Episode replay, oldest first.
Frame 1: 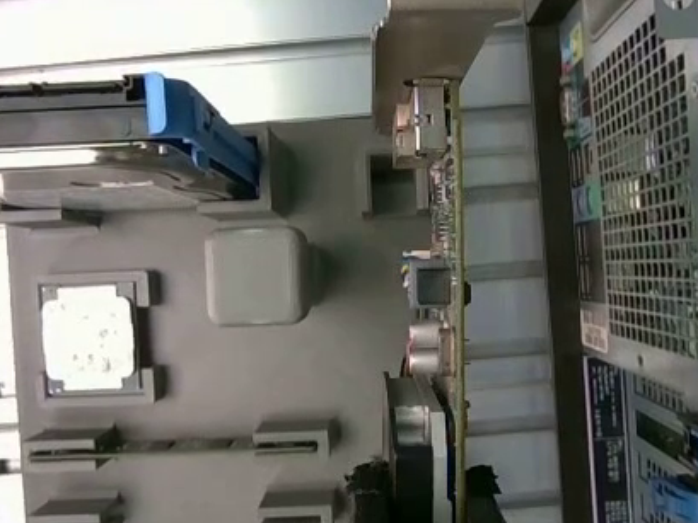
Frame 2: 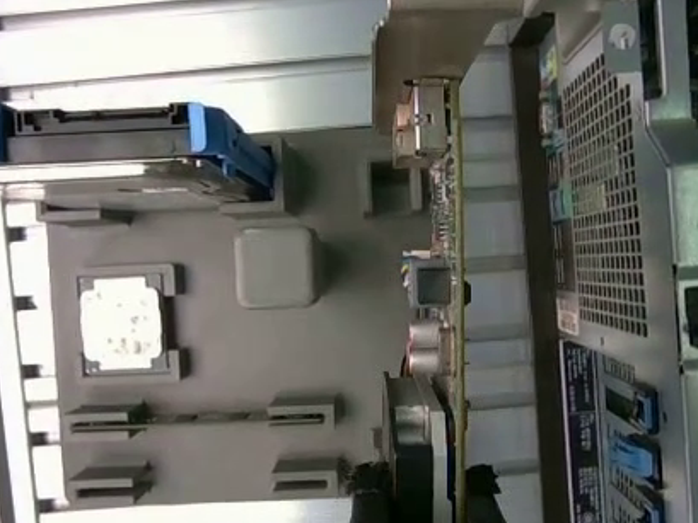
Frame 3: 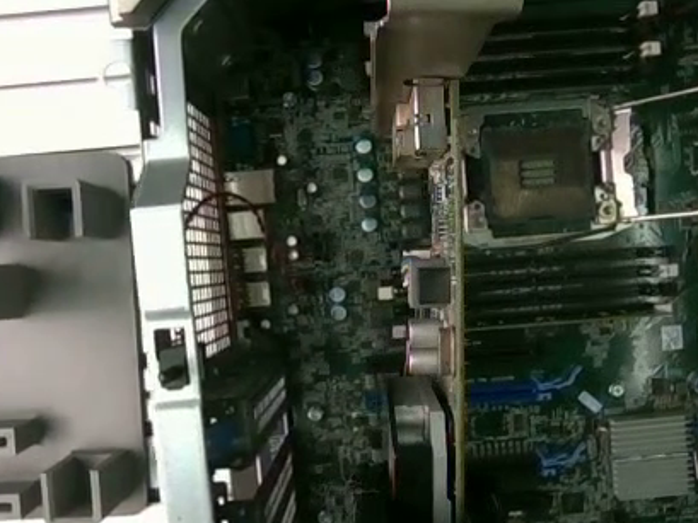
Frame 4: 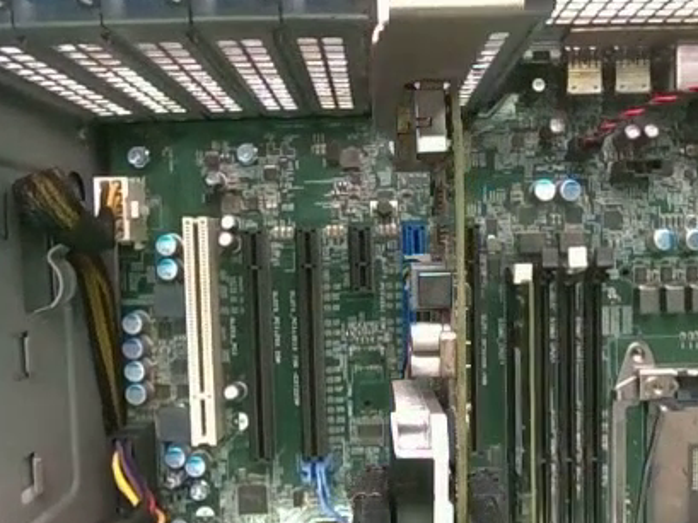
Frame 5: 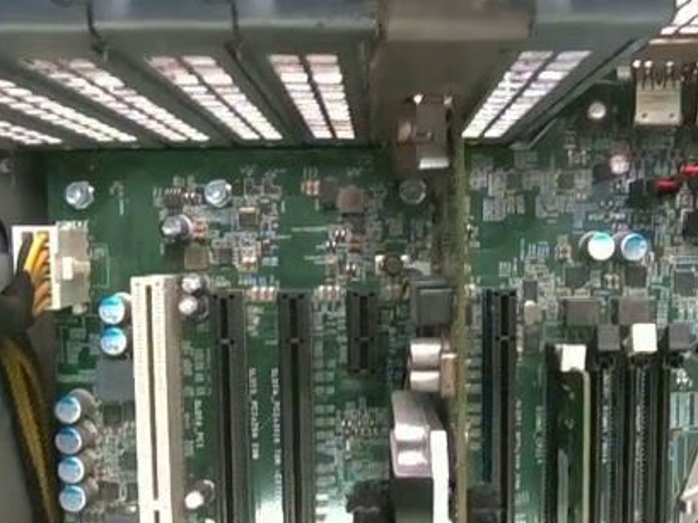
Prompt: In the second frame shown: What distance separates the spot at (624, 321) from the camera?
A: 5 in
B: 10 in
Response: B: 10 in

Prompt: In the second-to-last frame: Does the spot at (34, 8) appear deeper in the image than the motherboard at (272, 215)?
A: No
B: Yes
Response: A: No

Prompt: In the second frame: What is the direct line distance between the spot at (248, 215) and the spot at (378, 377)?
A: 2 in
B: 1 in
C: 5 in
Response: C: 5 in

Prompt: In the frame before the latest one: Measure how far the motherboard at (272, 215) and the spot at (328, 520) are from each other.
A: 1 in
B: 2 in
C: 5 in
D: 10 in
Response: C: 5 in

